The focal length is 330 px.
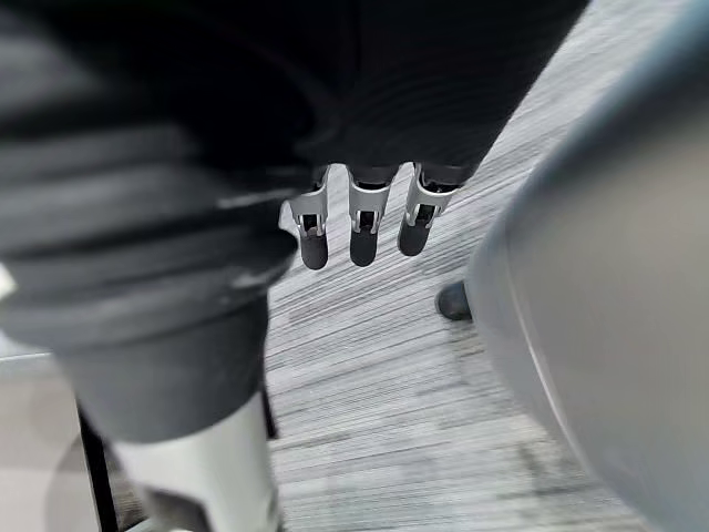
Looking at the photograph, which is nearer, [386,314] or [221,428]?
[221,428]

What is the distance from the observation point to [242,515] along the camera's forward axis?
0.07m

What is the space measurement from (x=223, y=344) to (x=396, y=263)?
1.814 ft

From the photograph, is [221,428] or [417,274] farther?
[417,274]

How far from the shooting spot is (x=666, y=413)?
132mm

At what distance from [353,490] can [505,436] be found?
0.30 m

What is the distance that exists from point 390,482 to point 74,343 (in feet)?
2.18

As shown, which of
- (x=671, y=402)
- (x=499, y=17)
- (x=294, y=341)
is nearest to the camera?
(x=499, y=17)

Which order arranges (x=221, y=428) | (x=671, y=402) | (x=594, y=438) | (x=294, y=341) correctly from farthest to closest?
(x=294, y=341) → (x=594, y=438) → (x=671, y=402) → (x=221, y=428)

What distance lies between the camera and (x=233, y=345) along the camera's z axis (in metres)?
0.06

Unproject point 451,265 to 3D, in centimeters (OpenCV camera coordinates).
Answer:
(17.8, -2.2, 55.3)

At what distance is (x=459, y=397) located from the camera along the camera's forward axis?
543mm

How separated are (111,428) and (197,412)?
16 mm

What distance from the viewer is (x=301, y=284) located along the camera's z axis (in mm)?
693

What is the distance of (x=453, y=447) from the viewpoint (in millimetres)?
547

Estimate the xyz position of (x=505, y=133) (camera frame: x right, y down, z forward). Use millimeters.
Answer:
(250, -224, 518)

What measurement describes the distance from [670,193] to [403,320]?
446 mm

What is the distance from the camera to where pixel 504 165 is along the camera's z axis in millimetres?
519

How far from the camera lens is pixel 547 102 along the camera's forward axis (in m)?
0.49

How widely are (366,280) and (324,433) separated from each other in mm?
316

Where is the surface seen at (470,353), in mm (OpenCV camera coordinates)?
(203, 119, 537)

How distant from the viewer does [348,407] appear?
64.1 centimetres

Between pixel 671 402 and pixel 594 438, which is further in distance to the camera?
pixel 594 438
